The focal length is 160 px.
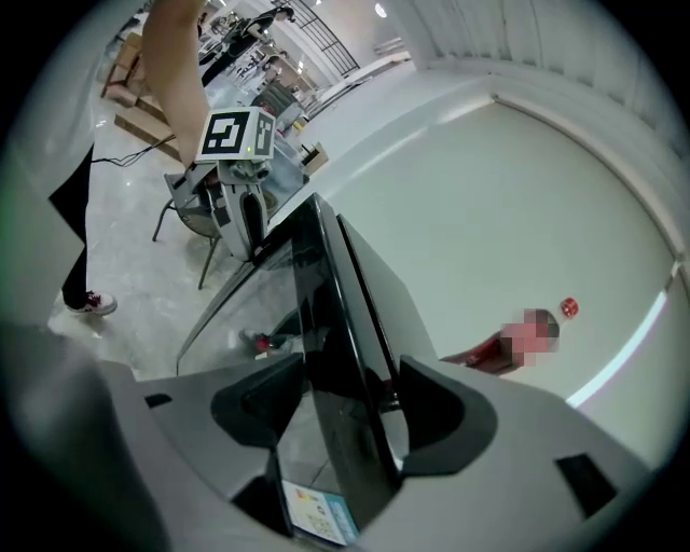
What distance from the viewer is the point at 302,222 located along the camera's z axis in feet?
0.53

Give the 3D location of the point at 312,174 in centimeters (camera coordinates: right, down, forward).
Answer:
(-30.4, -81.7, 115.7)

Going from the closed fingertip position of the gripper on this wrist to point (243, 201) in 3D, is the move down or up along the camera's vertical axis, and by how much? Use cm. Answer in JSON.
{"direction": "up", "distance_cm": 15.6}

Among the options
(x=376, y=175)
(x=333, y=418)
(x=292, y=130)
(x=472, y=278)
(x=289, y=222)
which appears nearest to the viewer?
(x=333, y=418)

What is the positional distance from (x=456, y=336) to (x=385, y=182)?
3.244 feet

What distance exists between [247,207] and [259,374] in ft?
0.79

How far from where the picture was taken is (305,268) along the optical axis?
14.0cm

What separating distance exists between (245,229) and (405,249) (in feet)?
2.36

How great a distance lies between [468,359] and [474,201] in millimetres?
796

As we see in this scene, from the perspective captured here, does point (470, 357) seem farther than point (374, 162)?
No

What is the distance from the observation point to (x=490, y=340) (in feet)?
0.55

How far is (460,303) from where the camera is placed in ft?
1.85

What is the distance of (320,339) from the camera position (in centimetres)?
11.4

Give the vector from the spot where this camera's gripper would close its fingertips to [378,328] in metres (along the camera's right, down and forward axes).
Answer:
(0.032, -0.008, 0.030)

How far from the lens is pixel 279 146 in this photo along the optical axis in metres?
1.02

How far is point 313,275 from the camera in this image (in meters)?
0.13

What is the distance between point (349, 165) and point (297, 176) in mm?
410

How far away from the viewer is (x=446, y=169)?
0.76 meters

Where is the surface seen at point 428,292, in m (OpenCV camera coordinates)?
(0.334, 0.070, 0.653)

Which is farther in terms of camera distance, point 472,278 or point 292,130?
point 292,130

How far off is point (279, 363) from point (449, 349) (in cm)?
66.1

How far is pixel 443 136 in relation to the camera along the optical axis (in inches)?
32.93

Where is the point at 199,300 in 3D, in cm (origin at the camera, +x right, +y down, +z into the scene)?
(-94.9, 15.1, 80.7)

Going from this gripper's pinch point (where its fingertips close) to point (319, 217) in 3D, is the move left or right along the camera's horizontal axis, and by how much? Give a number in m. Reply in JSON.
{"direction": "left", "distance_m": 0.023}

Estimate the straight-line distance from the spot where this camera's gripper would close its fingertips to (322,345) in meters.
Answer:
0.01

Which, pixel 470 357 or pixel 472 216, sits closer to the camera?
pixel 470 357

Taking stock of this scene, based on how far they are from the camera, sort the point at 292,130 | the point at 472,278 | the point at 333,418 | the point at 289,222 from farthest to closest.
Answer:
the point at 292,130 > the point at 472,278 > the point at 289,222 > the point at 333,418
